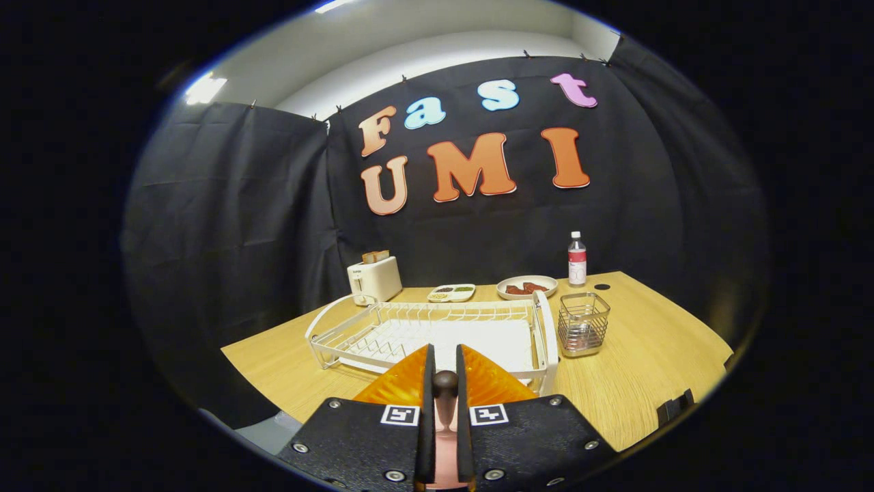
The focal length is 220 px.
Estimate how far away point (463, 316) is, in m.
0.530
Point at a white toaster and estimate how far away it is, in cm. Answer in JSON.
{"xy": [374, 277], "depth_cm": 68.0}
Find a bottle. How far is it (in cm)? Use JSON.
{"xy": [578, 248], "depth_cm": 59.8}
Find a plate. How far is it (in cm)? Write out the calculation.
Location: (459, 292)
Edges: (429, 293), (473, 292)
Span in the image = sqrt((473 - 429)**2 + (293 - 292)**2) = 44 px
True span ~ 14.4 cm
Depth = focal length * true span / span in the image = 220 * 14.4 / 44 = 72.0 cm
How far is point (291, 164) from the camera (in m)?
0.873
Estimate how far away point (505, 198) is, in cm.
81.1
